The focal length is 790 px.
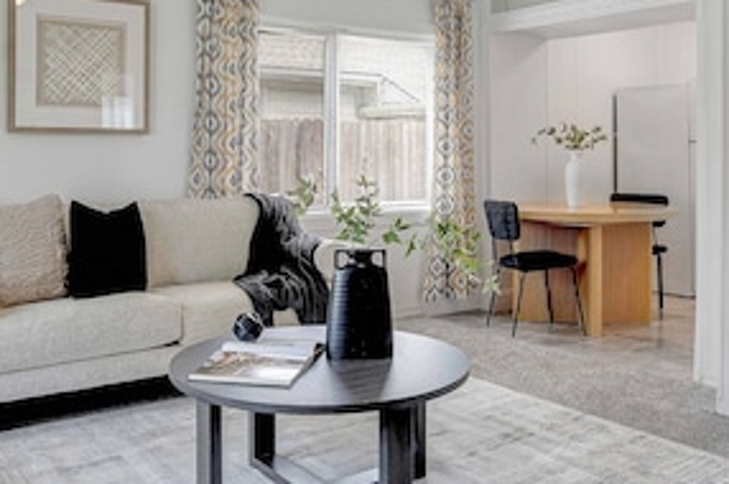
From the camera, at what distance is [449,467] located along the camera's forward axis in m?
3.08

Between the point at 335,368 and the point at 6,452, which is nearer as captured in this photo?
the point at 335,368

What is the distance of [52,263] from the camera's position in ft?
12.3

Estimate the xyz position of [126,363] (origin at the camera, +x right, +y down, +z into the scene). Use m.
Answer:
(-1.07, 0.53, 3.64)

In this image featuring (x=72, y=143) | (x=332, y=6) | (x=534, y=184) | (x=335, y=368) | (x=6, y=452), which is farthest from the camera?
(x=534, y=184)

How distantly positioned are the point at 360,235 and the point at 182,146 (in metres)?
2.20

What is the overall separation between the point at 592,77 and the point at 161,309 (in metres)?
4.65

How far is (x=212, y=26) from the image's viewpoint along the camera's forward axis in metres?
4.56

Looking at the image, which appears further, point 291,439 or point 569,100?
point 569,100

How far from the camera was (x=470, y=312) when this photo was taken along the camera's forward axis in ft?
20.1

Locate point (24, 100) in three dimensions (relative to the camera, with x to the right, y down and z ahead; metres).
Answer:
(-1.78, -0.75, 4.06)

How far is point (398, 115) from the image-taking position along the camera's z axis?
5.76m

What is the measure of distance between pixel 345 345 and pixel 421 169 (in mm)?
3388

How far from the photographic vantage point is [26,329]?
3.36 m

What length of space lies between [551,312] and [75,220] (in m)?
3.39

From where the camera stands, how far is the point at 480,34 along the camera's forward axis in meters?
6.02

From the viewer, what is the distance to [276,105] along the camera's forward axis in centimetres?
512

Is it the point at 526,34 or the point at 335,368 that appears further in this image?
the point at 526,34

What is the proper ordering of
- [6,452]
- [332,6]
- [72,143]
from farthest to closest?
[332,6], [72,143], [6,452]

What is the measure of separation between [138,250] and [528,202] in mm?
3398

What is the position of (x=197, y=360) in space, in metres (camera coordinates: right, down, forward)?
(-0.56, 0.38, 2.69)

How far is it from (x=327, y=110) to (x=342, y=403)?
11.1 ft

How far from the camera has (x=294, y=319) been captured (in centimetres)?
416
